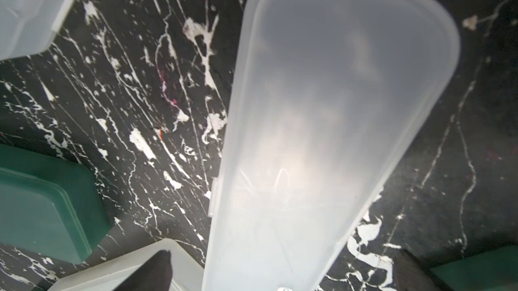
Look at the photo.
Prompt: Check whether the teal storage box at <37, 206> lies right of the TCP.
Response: No

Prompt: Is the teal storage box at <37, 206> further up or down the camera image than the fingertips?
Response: Up

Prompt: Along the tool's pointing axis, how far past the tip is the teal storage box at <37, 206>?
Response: 1.5 inches

